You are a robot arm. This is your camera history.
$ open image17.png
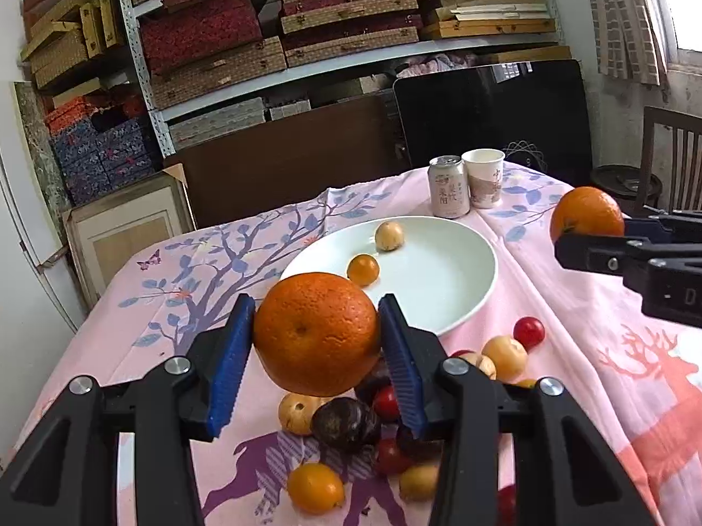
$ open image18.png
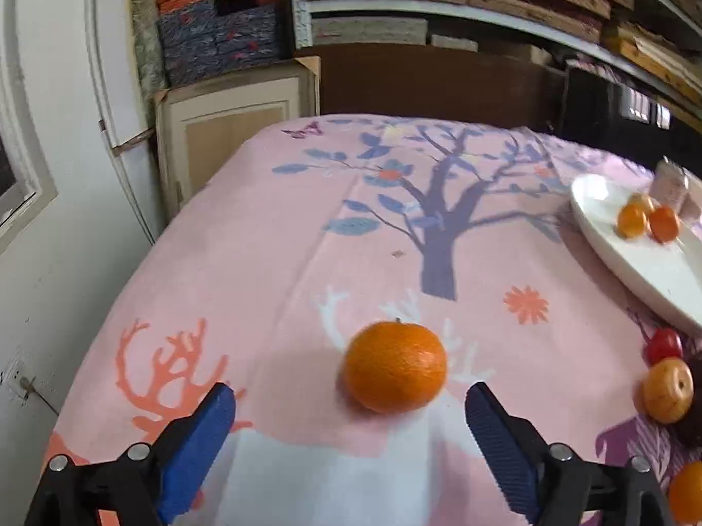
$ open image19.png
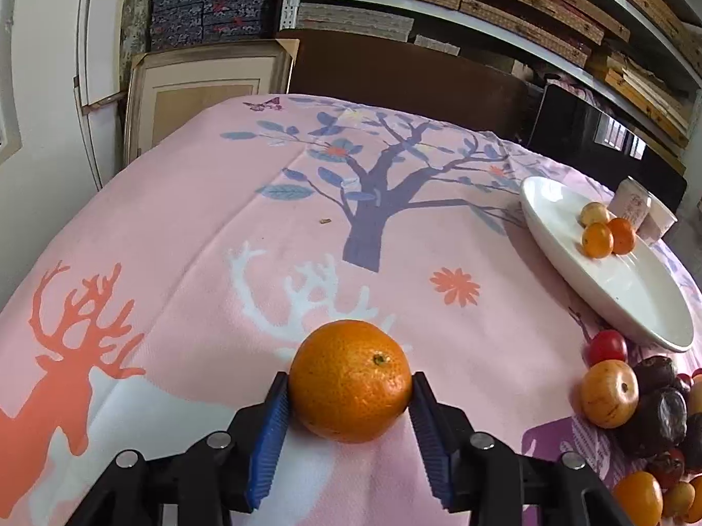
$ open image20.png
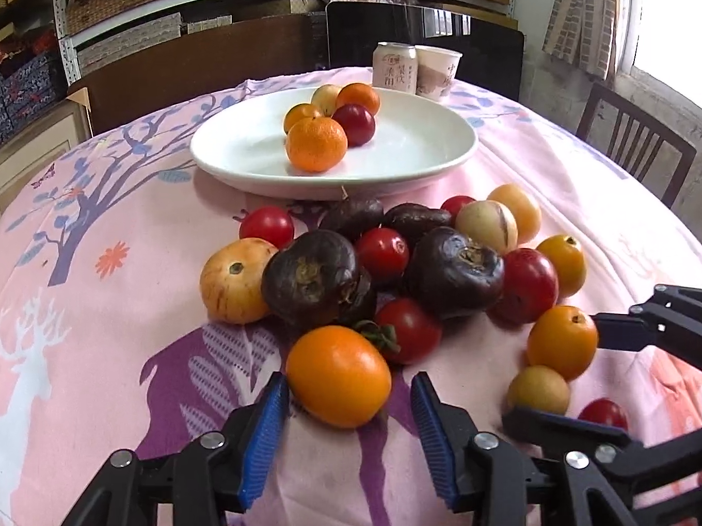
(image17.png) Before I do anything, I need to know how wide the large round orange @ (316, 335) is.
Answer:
To grasp the large round orange @ (316, 335), the gripper must open about 4.2 cm.
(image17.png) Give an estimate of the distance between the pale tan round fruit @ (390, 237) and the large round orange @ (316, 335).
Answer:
The straight-line distance between the pale tan round fruit @ (390, 237) and the large round orange @ (316, 335) is 36.1 cm.
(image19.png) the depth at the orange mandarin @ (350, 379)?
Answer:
The orange mandarin @ (350, 379) lies at roughly 9.9 cm from the camera.
